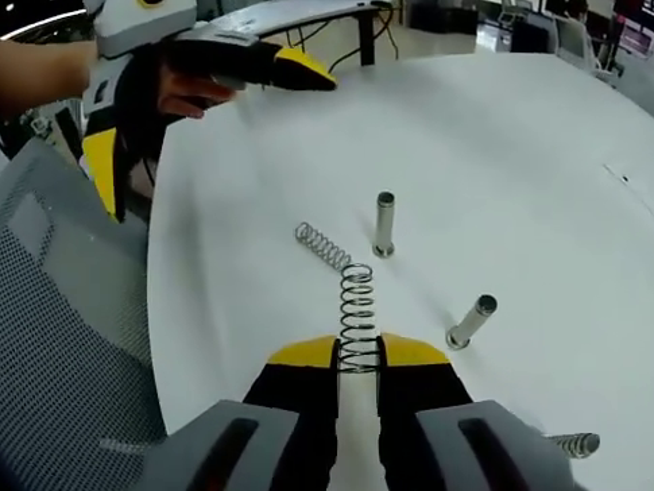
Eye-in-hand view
Please estimate how far the point at column 358, row 142 lies from the point at column 251, row 203. I need it in centimeters. Answer in JSON.
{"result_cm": 14.4}
Quick one: depth of the point at column 358, row 142 (centimeters)? Answer in JSON.
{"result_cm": 32.0}
dist the point at column 306, row 149 to the point at column 465, row 324 (centimeters)? Answer in JSON.
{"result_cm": 26.0}
Please report the distance between the lens and the point at column 216, row 197. I need it in centimeters. Answer in JSON.
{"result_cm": 28.9}
What's the camera's distance to the point at column 251, row 203 (centimeters)? Answer in JSON.
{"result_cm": 27.7}
From this vantage point, how far off is the point at column 379, row 294 (centimeters)? Answer in JSON.
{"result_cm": 20.3}
Range to the point at column 465, row 324 (centimeters)? Answer in JSON.
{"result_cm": 14.6}
Which lies at the greater depth: the point at column 306, row 149 or the point at column 504, row 186? Answer in JSON.
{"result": "point at column 306, row 149"}
